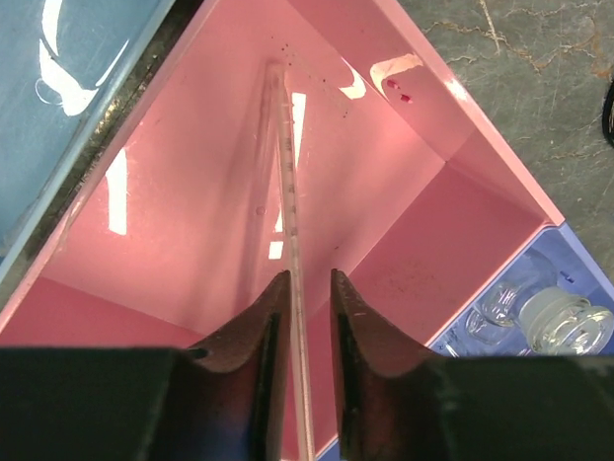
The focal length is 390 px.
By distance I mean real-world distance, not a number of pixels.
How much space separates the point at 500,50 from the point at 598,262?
22.2 centimetres

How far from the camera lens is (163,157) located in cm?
16.6

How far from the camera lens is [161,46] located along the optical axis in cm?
8.8

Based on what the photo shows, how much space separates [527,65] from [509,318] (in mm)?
133

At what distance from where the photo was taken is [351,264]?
0.227 m

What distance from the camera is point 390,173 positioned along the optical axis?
0.671 feet

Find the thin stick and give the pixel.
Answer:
(288,190)

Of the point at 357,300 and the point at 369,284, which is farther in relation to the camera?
the point at 369,284

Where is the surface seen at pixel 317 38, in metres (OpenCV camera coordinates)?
(0.004, -0.080, 0.160)

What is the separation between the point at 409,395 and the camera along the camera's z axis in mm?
40

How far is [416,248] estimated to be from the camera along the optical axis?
0.662ft

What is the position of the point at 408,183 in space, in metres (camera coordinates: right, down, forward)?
(0.056, -0.026, 0.211)

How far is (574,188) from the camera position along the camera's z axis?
25.9 cm

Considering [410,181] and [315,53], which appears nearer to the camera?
[315,53]

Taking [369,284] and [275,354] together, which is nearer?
[275,354]

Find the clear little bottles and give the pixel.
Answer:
(546,318)

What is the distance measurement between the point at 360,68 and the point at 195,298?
0.456ft

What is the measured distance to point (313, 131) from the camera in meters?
0.180

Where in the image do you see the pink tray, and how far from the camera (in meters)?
[409,260], 0.202 meters

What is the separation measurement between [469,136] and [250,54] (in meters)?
0.091
